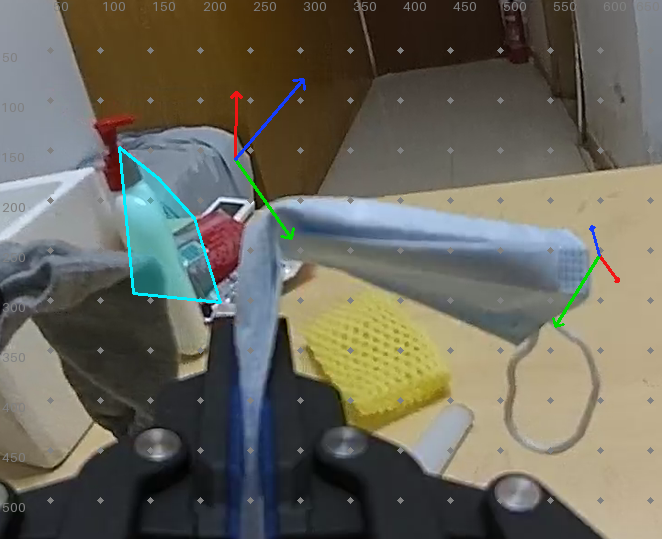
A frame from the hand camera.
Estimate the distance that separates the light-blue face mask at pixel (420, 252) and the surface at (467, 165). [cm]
246 centimetres.
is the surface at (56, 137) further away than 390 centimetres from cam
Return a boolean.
False
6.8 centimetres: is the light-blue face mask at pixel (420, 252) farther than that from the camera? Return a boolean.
True
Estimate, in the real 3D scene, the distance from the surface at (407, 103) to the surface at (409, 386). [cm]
328 centimetres.
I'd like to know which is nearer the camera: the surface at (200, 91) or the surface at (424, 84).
The surface at (200, 91).
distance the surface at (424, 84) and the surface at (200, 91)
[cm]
226 centimetres.
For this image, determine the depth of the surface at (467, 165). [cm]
245 centimetres.
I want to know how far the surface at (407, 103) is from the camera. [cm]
340 centimetres.
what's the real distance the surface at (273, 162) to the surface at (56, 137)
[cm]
79 centimetres.
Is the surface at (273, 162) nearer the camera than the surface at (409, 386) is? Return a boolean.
False
